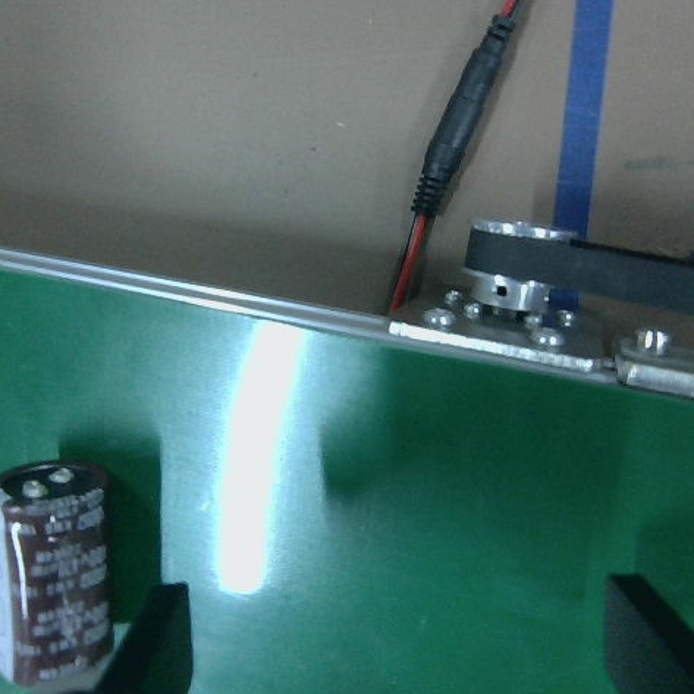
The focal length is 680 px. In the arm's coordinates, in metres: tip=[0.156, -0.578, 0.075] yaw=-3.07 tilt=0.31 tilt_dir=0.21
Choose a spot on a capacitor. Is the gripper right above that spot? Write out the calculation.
Capacitor: pixel (47, 526)
Spot straight below the gripper: (398, 581)
Gap right in the picture ≈ -0.082 m
Gap up in the picture ≈ 0.015 m
Picture right, in the arm's axes = (cos(yaw), sin(yaw)) = (cos(-3.07), sin(-3.07)) = (-0.997, -0.072)
Picture up, in the arm's axes = (-sin(yaw), cos(yaw)) = (0.072, -0.997)
Move = gap right × picture right + gap up × picture up = -0.082 × (-0.997, -0.072) + 0.015 × (0.072, -0.997) = (0.083, -0.009) m
Target = tip + move = (0.156, -0.578) + (0.083, -0.009) = (0.239, -0.587) m
Length of the move = √(0.083² + (-0.009)²) = 0.083 m
Lined up (within 0.02 m)? 0.083 ≥ 0.02, so no
